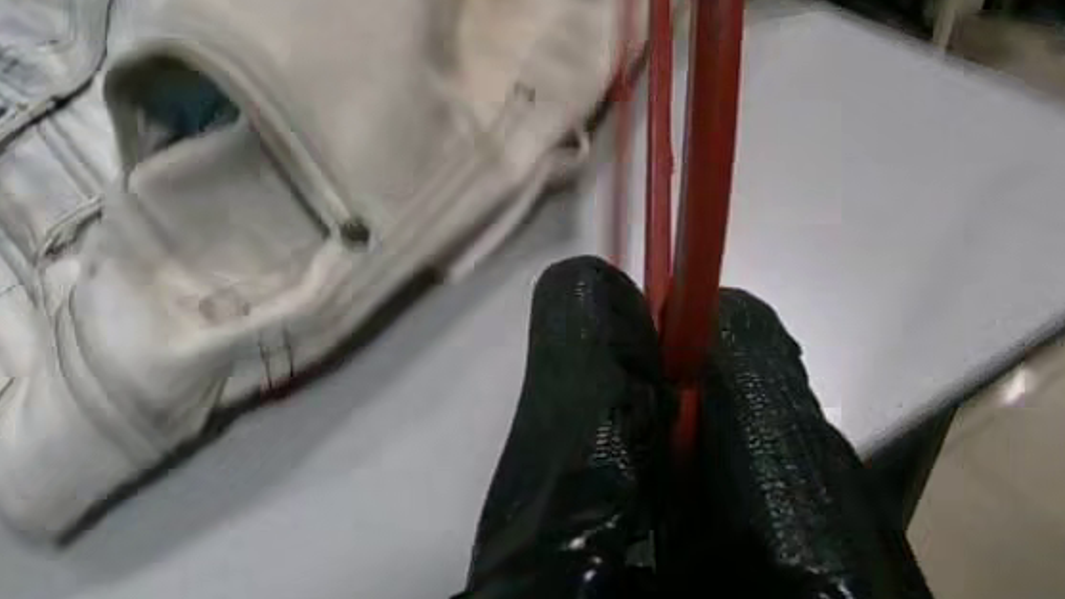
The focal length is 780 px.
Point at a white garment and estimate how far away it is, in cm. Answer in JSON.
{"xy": [408, 43], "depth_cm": 25.6}
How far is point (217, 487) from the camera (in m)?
0.212
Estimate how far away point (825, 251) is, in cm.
29.0
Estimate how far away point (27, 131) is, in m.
0.315
